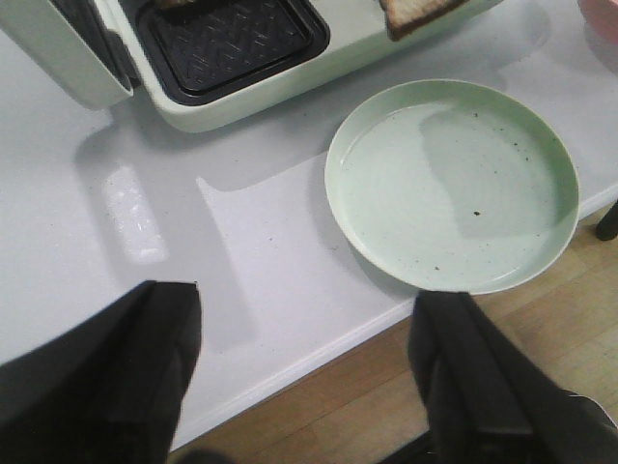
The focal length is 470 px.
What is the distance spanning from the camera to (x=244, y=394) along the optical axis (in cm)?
31.0

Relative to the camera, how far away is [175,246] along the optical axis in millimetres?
357

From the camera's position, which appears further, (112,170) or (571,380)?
(571,380)

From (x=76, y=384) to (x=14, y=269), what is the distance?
1.109 ft

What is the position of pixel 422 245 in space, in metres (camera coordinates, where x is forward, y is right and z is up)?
(0.342, 0.081, -0.025)

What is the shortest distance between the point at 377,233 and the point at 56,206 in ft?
0.828

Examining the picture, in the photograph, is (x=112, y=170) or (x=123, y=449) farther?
(x=112, y=170)

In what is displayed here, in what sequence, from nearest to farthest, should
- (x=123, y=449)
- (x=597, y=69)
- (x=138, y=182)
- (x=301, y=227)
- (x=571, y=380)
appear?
1. (x=123, y=449)
2. (x=301, y=227)
3. (x=138, y=182)
4. (x=597, y=69)
5. (x=571, y=380)

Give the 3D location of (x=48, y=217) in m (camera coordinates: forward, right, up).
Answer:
(0.374, -0.204, -0.005)

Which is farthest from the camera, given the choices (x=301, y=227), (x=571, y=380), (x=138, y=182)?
(x=571, y=380)

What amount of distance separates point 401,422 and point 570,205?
0.794 metres

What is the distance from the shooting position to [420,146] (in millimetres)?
381

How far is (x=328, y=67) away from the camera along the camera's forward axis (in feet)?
1.225

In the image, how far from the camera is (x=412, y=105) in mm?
397

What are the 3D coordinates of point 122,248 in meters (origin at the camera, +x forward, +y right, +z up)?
(0.359, -0.142, -0.029)

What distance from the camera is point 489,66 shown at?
16.69 inches

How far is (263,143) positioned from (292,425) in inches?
31.05

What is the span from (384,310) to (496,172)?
0.461 ft

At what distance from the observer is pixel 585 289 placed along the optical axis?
3.676 feet

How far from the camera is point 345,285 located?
1.107 feet

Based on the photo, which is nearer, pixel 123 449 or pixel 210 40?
pixel 123 449

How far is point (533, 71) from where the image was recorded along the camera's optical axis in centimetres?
41.9

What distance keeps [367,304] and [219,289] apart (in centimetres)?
10.6
